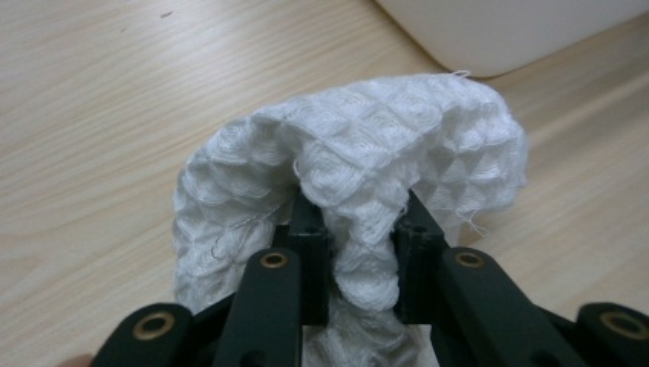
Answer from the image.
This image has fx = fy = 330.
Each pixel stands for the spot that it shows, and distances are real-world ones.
### Checking: how far is the spot at pixel (x=602, y=31) from the spot at pixel (x=57, y=346)?
About 34.1 centimeters.

### Checking: how far is the spot at pixel (x=337, y=312) from my camera right now?
About 8.6 centimeters.

### Would the spot at pixel (x=602, y=31) be farther from the viewpoint than the spot at pixel (x=241, y=208)?
Yes.

### So is the spot at pixel (x=57, y=346) further from the camera than 30 centimeters, would you say?
No.

### depth from camera for the spot at pixel (x=159, y=142)
About 19.0 centimeters.

### Checking: how far is the spot at pixel (x=250, y=343) from my camera right now?
About 5.1 centimeters.

### What depth does the camera see the spot at pixel (x=48, y=289) at?
About 15.3 centimeters.

